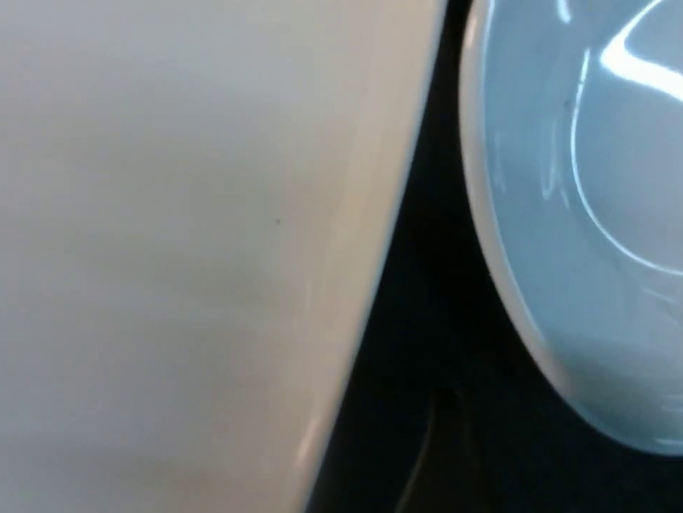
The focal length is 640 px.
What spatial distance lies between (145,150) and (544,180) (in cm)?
9.4

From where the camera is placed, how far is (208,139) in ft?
0.49

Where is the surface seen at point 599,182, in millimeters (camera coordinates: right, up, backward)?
(63, 18, -156)

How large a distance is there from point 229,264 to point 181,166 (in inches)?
0.99

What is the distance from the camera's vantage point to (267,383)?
6.43 inches

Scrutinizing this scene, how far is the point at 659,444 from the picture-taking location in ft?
0.52

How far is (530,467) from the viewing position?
0.18 m

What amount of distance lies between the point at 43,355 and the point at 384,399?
3.34 inches

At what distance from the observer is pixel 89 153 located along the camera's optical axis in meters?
0.15

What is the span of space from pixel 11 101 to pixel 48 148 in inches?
0.47

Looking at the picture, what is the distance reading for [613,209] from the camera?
0.16 m

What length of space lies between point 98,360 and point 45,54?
0.231 feet

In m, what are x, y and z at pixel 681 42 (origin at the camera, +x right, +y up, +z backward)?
(0.079, 0.049, -0.147)

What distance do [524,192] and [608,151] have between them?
0.02 meters

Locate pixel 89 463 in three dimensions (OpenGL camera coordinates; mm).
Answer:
(-63, -52, -166)

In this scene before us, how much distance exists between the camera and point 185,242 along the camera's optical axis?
154 mm

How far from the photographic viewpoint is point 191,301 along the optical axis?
0.16 m

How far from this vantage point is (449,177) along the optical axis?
157mm
